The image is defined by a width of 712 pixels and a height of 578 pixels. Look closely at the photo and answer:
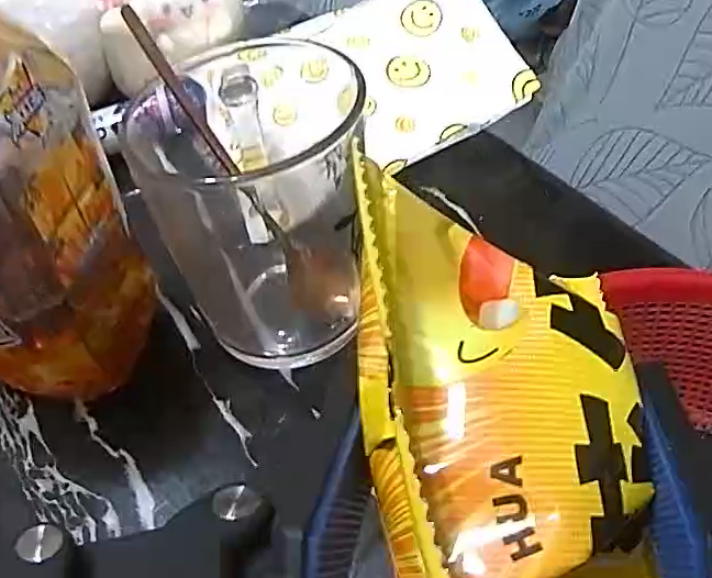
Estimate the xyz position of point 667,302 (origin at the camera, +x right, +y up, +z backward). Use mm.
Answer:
(107, -7, -216)

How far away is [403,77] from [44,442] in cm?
24.8

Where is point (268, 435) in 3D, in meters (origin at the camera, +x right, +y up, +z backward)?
(-0.036, -0.058, -0.262)

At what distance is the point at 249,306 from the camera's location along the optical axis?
0.246m

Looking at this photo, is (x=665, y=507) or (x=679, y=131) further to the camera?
(x=679, y=131)

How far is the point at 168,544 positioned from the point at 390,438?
0.034 metres

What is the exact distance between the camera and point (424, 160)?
0.361 meters

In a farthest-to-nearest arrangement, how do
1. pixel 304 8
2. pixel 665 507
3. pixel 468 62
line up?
pixel 304 8, pixel 468 62, pixel 665 507

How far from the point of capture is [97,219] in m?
0.239

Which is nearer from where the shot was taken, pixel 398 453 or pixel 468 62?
pixel 398 453

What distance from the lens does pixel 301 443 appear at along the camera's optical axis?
95 millimetres

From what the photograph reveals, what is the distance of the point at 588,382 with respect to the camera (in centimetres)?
9.5

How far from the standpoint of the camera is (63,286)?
0.226 metres

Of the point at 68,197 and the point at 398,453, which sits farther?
the point at 68,197

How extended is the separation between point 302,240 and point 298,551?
154 mm

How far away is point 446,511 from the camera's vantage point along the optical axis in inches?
3.42

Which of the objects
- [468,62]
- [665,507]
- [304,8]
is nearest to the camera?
[665,507]

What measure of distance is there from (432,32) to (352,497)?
0.299 m

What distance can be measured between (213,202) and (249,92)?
0.250 feet

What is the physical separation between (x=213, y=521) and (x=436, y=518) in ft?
0.095

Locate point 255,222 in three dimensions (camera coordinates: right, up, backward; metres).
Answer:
(-0.032, 0.020, -0.211)

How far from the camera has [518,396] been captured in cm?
9.4

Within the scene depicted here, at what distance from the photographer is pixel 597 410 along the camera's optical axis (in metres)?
0.093
